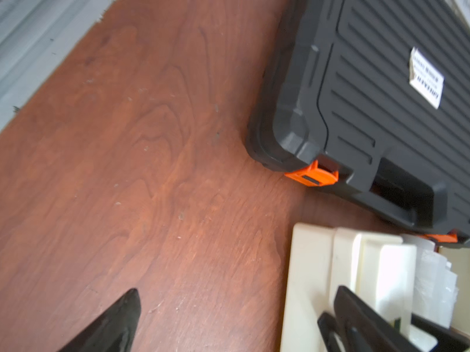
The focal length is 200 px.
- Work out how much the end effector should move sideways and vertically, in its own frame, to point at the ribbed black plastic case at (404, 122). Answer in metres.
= right 0.175, up 0.045
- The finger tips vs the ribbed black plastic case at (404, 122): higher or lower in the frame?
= lower
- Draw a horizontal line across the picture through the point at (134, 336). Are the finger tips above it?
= yes
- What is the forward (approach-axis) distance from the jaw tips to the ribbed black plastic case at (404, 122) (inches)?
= 6.0
